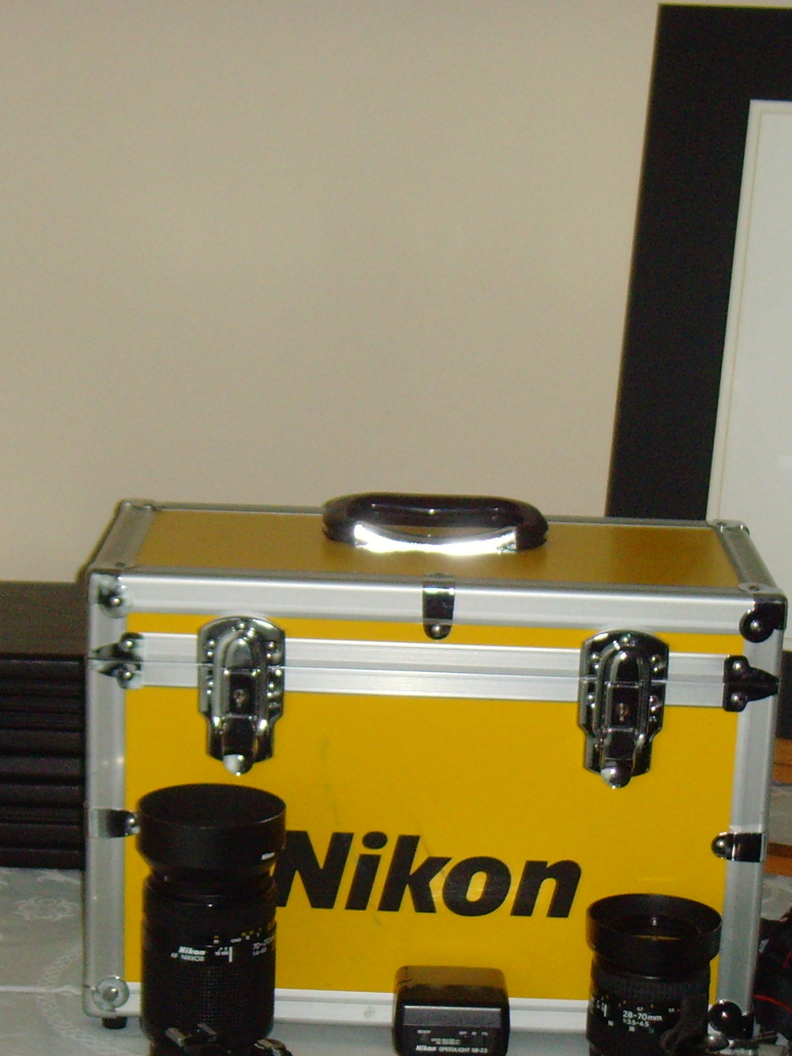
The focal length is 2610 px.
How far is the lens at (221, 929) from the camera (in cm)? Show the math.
Opposite edges: (230, 784), (230, 1042)
Actual size ≈ 14.3 cm
Size in the image = 1042 − 784 = 258 px
Depth = focal length × actual size ÷ size in the image = 2610 × 14.3 ÷ 258 = 144.7 cm
